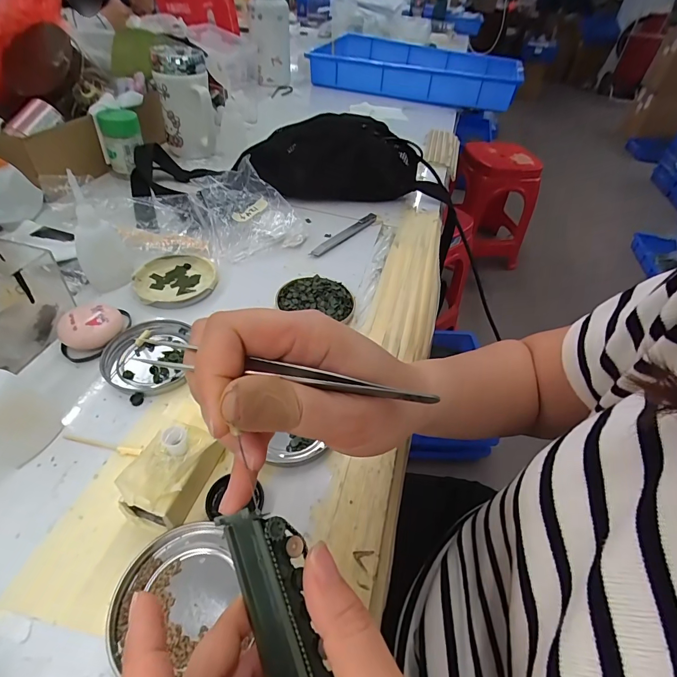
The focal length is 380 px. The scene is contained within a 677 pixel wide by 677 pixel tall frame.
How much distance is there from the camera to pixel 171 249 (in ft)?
1.37

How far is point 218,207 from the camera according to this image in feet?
1.52

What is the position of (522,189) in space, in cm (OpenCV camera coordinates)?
(84.4, -68.4, 174.7)

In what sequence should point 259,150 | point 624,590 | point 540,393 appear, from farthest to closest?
point 259,150, point 540,393, point 624,590

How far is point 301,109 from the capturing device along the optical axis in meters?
0.99

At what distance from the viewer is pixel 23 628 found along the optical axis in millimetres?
200

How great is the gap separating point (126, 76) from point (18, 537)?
641mm

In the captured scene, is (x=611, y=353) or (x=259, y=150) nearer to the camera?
(x=611, y=353)

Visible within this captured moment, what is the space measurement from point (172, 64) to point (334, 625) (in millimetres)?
681

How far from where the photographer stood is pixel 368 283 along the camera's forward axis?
0.44m

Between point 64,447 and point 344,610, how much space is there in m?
0.23

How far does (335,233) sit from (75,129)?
0.37 meters

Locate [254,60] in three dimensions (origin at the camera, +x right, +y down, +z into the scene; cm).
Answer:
(-20.2, -67.0, 91.7)

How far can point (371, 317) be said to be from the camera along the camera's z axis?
388 mm

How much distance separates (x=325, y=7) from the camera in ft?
6.09

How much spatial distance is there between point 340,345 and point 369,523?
148 millimetres

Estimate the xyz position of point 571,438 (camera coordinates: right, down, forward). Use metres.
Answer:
(0.132, 0.057, 0.216)

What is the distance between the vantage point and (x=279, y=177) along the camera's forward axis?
1.842ft

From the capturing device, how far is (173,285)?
40.0 cm

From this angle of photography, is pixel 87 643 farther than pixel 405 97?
No

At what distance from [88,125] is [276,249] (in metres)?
0.32

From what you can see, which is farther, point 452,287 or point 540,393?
point 452,287

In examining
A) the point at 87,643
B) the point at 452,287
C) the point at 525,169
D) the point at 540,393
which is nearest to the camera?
the point at 87,643
